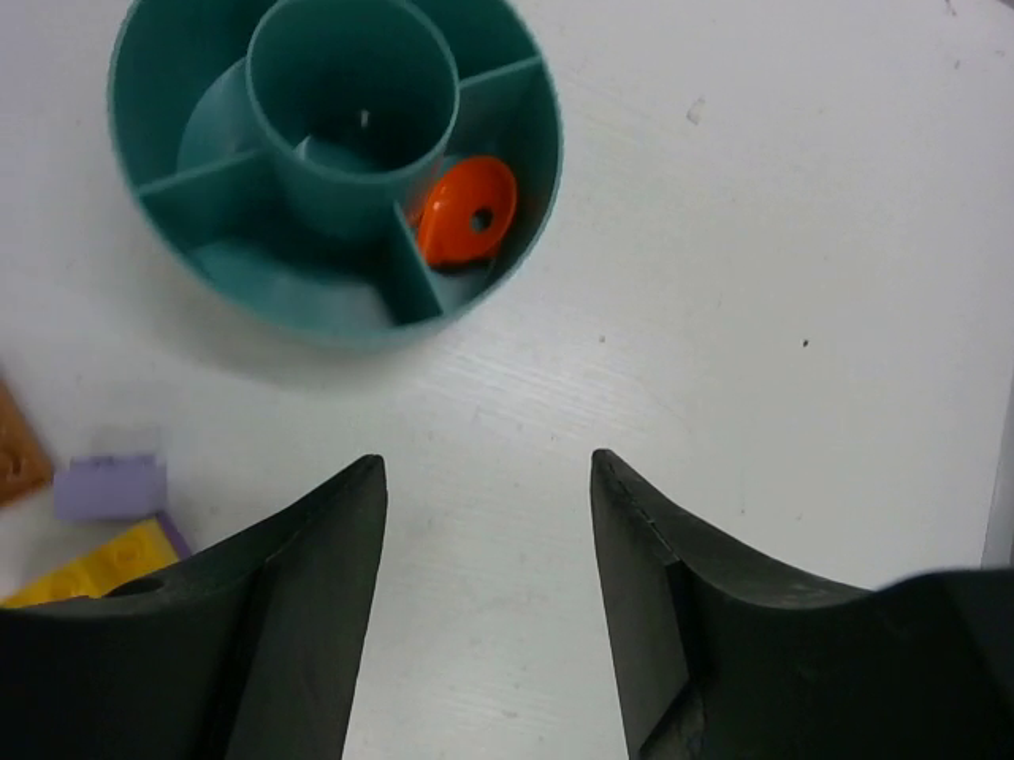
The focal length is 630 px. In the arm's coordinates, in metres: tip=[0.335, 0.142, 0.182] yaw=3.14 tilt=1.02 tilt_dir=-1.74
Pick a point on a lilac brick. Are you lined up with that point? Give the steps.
Lilac brick: pixel (100, 486)
Going straight down, the gripper lands at: (415, 465)
Error right in the picture ≈ -0.124 m
Error up in the picture ≈ -0.006 m
Picture right, in the arm's axes = (cos(yaw), sin(yaw)) = (cos(3.14), sin(3.14)) = (-1.000, 0.002)
Picture up, in the arm's axes = (-sin(yaw), cos(yaw)) = (-0.002, -1.000)
Move = error right × picture right + error up × picture up = -0.124 × (-1.000, 0.002) + (-0.006) × (-0.002, -1.000) = (0.124, 0.006) m
Goal = tip + move = (0.335, 0.142) + (0.124, 0.006) = (0.459, 0.148) m
Length of the move = √(0.124² + 0.006²) = 0.124 m
Lined up (within 0.02 m)? 0.124 ≥ 0.02, so no
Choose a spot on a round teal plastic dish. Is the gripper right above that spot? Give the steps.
Round teal plastic dish: pixel (287, 79)
Going straight down, the gripper lands at: (415, 465)
Error right in the picture ≈ -0.055 m
Error up in the picture ≈ 0.134 m
Picture right, in the arm's axes = (cos(yaw), sin(yaw)) = (cos(3.14), sin(3.14)) = (-1.000, 0.002)
Picture up, in the arm's axes = (-sin(yaw), cos(yaw)) = (-0.002, -1.000)
Move = error right × picture right + error up × picture up = -0.055 × (-1.000, 0.002) + 0.134 × (-0.002, -1.000) = (0.055, -0.134) m
Goal = tip + move = (0.335, 0.142) + (0.055, -0.134) = (0.390, 0.008) m
Length of the move = √(0.055² + (-0.134)²) = 0.145 m
Lined up (within 0.02 m)? 0.145 ≥ 0.02, so no
